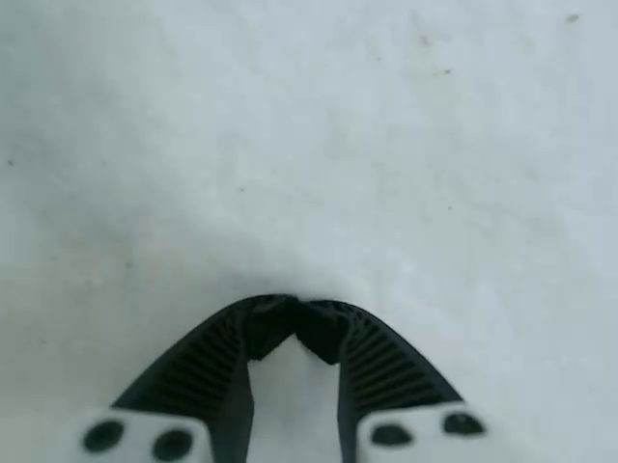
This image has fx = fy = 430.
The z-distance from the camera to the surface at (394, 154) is 13.4 centimeters.
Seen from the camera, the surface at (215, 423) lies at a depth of 8.3 centimeters.
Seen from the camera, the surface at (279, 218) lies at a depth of 13.3 centimeters.
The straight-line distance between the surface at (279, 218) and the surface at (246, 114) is 3.2 centimeters.
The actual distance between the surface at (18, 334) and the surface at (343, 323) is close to 9.5 centimeters.
